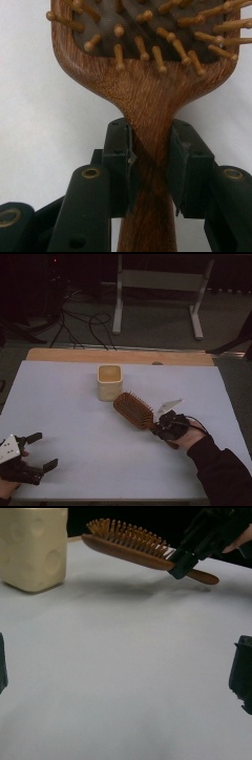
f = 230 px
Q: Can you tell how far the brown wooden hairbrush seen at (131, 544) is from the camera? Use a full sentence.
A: The estimated depth of the brown wooden hairbrush seen at (131, 544) from the camera is 0.309 meters.
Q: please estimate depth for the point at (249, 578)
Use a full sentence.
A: The distance between the camera and the point at (249, 578) comes out to 0.515 meters.
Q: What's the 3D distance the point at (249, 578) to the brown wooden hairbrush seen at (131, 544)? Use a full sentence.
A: A straight line from the point at (249, 578) to the brown wooden hairbrush seen at (131, 544) would be 0.324 meters long.
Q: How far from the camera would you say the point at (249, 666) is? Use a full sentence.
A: The camera is separated from the point at (249, 666) by 0.077 meters.
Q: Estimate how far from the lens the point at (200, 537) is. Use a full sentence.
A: Seen from the camera, the point at (200, 537) lies at a depth of 0.366 meters.
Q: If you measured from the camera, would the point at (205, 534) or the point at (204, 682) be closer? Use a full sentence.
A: Comparing the point at (205, 534) and the point at (204, 682), the smaller distance from the camera belongs to the point at (204, 682).
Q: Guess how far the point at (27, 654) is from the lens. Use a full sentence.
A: The point at (27, 654) lies at roughly 0.210 meters from the camera.
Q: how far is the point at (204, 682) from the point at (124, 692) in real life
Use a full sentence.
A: The distance of the point at (124, 692) from the point at (204, 682) is about 0.079 meters.
